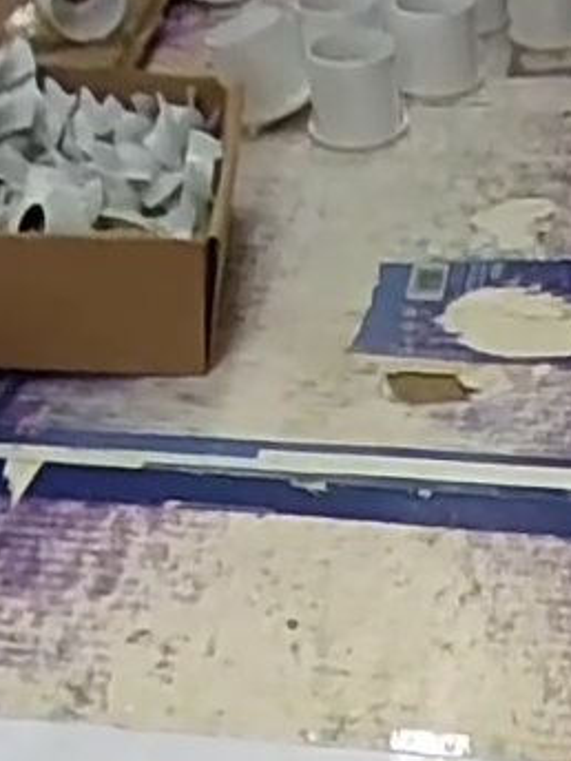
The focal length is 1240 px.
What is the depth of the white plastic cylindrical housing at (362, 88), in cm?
72.0
